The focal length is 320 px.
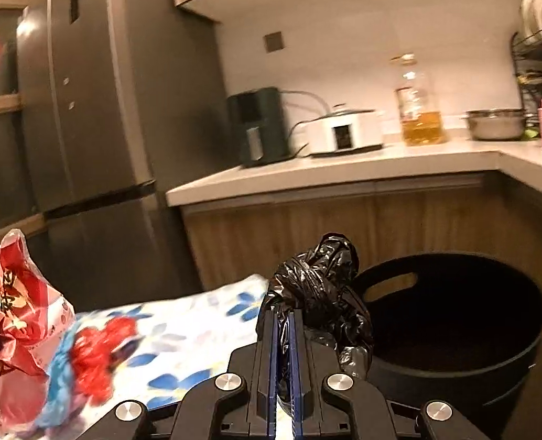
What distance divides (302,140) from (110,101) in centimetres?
77.7

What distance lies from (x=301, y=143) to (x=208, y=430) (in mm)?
1313

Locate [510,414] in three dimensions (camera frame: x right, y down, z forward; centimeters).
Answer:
(22.7, 18.0, 19.5)

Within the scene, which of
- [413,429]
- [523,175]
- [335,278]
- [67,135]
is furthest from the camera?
[67,135]

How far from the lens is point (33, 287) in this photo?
0.542 ft

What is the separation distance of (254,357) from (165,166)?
39.78 inches

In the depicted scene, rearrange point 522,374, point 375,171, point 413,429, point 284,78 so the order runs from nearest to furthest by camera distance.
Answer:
1. point 413,429
2. point 522,374
3. point 375,171
4. point 284,78

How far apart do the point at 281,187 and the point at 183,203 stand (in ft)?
1.095

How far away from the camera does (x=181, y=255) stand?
1.043 metres

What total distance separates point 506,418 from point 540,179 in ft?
1.344

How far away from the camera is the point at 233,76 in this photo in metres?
1.403

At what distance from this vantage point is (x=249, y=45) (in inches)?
52.61

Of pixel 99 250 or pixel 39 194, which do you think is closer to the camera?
pixel 99 250

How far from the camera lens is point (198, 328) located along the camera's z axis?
0.471 metres

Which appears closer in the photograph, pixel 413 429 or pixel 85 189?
pixel 413 429

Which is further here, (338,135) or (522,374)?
(338,135)

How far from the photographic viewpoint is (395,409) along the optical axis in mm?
69

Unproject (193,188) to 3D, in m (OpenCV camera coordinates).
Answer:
(-0.240, -0.100, 0.971)

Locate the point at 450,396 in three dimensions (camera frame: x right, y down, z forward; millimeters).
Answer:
(129, 126, 178)

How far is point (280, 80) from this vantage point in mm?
1335

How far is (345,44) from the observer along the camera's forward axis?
119.1cm

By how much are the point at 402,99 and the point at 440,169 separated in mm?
419

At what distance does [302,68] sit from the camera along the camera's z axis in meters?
1.286
